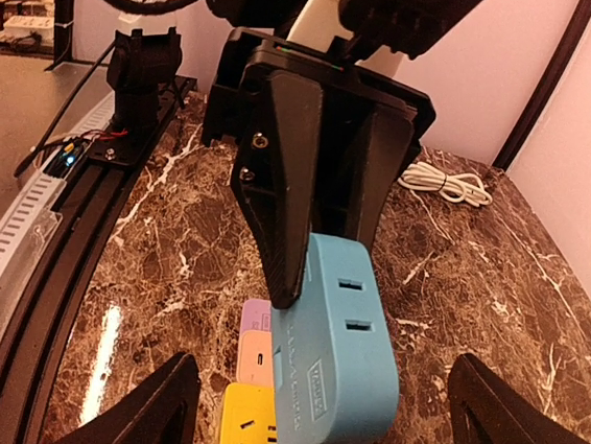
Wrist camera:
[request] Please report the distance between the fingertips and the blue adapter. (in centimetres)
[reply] 2.6 centimeters
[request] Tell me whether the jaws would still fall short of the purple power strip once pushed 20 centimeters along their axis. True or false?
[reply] false
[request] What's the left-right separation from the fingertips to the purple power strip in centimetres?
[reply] 5.5 centimeters to the left
